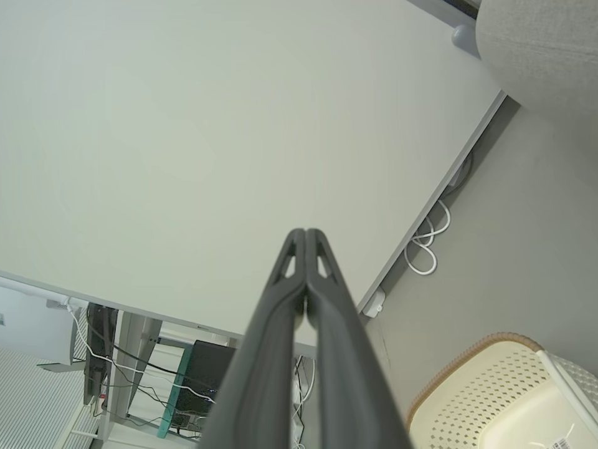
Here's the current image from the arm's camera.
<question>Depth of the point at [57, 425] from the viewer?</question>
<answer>2.07 metres</answer>
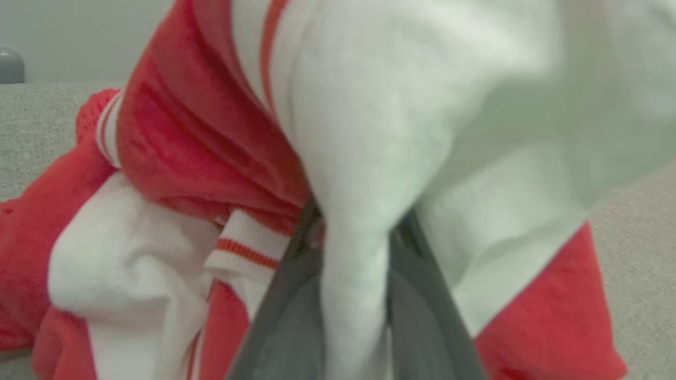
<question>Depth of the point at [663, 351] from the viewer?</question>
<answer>0.21 metres</answer>
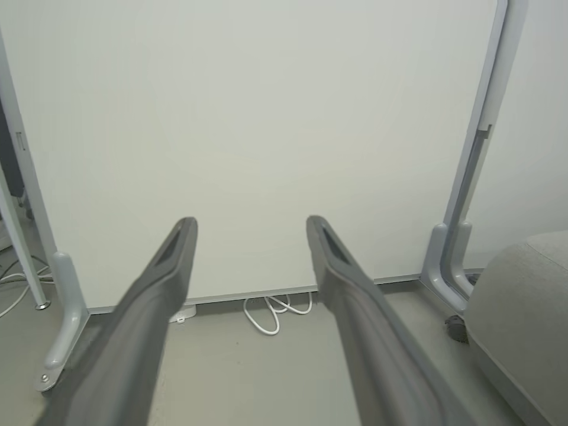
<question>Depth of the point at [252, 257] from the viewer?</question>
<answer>0.73 metres</answer>
